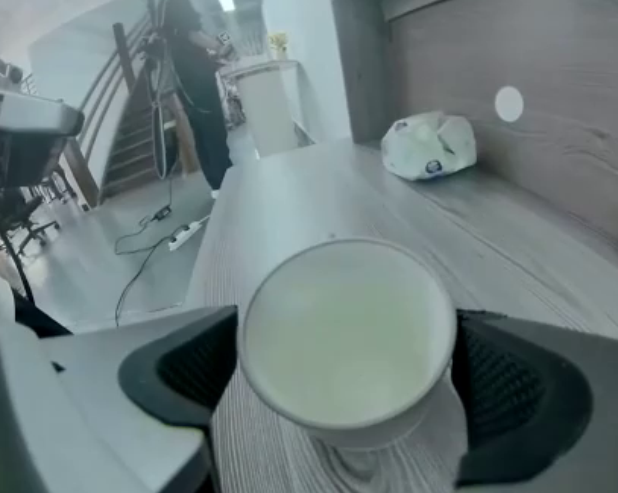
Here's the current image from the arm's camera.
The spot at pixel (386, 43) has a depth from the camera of 36.7 centimeters.
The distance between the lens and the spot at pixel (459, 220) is 23.1 centimeters.
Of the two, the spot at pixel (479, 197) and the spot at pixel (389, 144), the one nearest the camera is the spot at pixel (479, 197).
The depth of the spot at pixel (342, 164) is 42.6 centimeters.
